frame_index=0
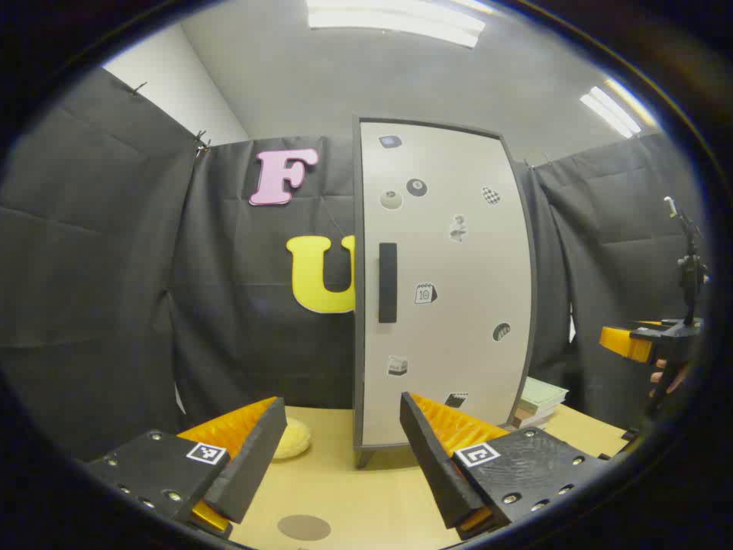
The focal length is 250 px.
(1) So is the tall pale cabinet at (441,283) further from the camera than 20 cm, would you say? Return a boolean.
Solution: true
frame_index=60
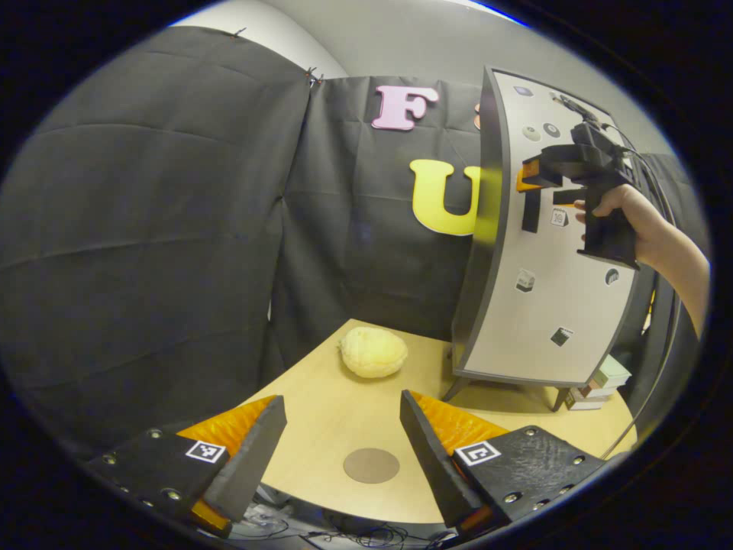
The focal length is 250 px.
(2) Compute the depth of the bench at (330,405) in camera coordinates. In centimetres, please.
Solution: 48.7 cm
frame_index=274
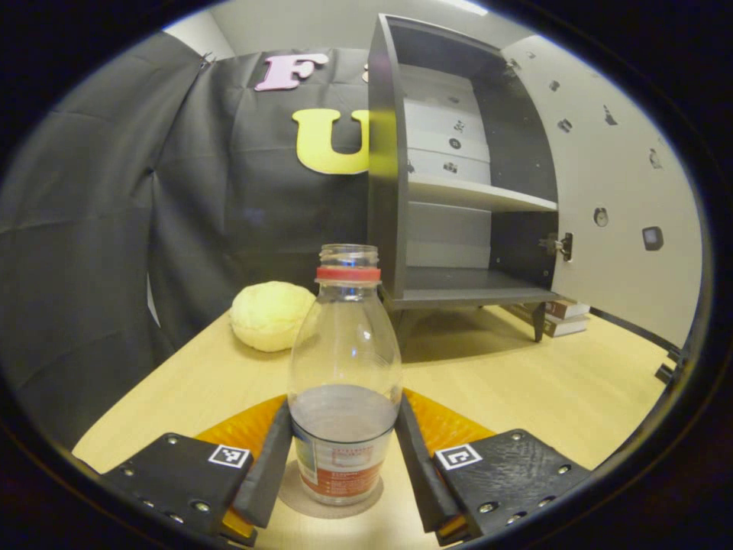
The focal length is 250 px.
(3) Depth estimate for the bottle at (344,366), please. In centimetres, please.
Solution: 9.6 cm
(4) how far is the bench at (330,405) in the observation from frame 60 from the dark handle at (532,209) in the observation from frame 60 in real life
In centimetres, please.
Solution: 63.7 cm
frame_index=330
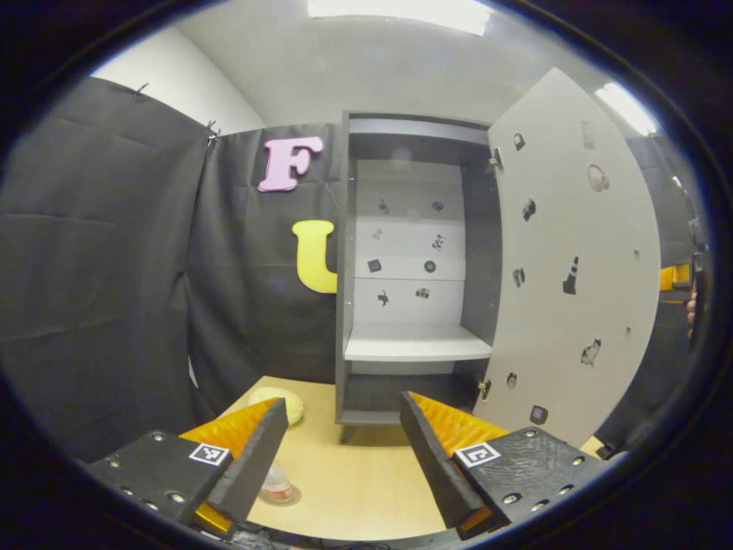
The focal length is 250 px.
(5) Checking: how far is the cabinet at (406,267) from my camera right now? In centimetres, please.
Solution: 78.5 cm
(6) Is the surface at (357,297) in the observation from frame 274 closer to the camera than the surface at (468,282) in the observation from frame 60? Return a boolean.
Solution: true
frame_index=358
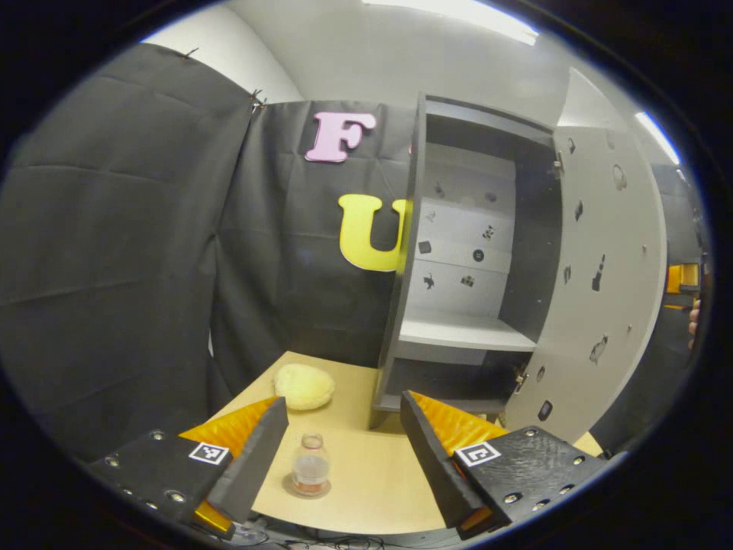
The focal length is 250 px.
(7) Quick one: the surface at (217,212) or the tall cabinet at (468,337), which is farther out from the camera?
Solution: the surface at (217,212)
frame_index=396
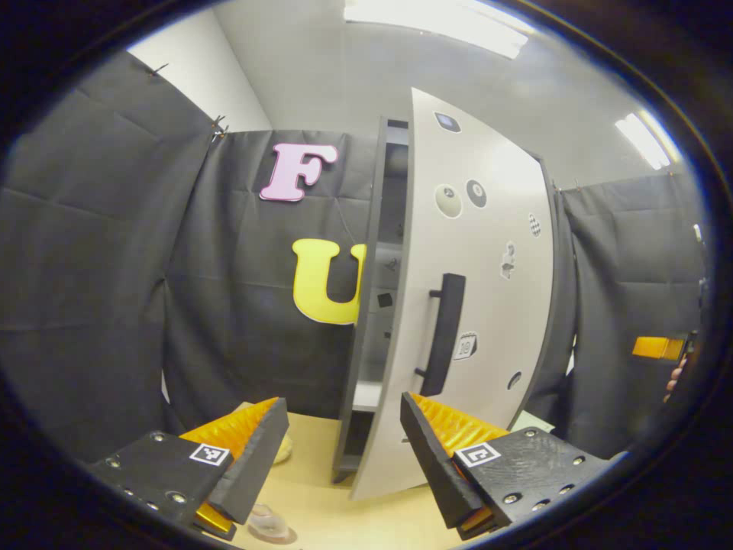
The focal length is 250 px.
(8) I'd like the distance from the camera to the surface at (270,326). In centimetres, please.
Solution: 78.8 cm
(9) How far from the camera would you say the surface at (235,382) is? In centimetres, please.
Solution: 75.3 cm
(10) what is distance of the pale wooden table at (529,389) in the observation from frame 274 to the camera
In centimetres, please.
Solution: 30.1 cm
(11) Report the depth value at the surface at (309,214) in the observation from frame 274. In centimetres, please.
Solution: 70.9 cm
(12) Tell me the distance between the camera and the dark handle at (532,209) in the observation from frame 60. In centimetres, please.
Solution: 37.7 cm
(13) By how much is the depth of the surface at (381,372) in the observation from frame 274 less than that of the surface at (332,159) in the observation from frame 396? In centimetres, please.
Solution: 82.6 cm
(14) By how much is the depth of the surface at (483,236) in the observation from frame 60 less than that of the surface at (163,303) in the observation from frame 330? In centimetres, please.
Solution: 16.6 cm
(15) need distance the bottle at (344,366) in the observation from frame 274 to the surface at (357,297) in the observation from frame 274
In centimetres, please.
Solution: 3.5 cm
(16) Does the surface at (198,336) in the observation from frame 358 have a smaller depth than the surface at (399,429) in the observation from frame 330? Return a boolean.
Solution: false
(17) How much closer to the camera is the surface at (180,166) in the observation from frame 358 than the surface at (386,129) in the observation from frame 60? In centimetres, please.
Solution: 25.4 cm
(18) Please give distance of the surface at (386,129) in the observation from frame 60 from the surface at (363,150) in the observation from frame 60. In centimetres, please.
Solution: 15.2 cm
